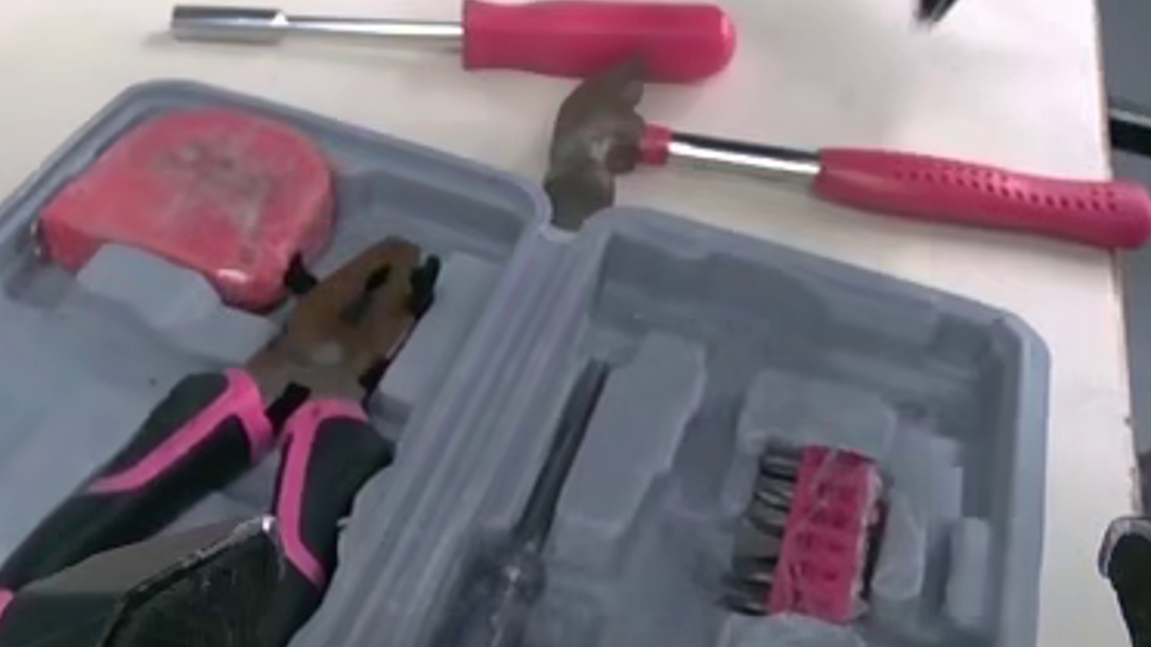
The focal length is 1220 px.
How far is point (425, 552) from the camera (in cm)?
23.3
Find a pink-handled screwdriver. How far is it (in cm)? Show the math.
Location: (561, 35)
Edges: (171, 21), (734, 45)
Size in the image = sqrt((734 - 171)^2 + (45 - 21)^2) = 564 px
True size: about 17.5 cm
Distance from the camera = focal length * true size / size in the image = 1220 * 17.5 / 564 = 37.9 cm
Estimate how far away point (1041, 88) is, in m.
0.42
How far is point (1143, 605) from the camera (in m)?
0.10
